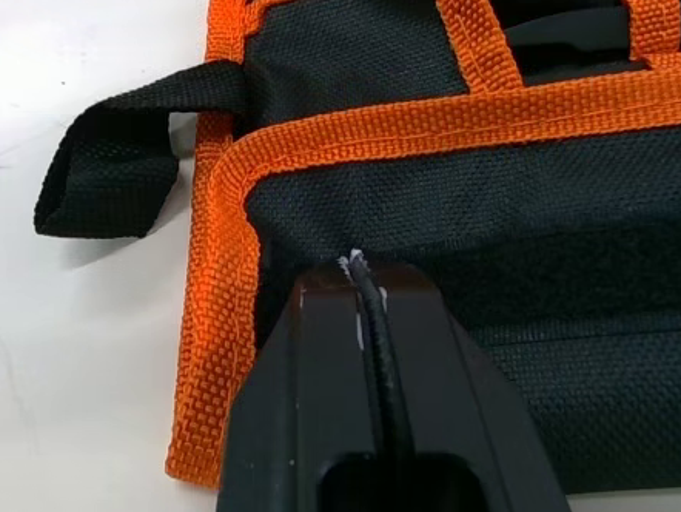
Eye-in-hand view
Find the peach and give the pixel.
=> Peach not found.
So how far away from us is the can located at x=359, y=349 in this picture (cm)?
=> No can in view.
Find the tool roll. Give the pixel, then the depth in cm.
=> x=603, y=255, 9.7 centimetres
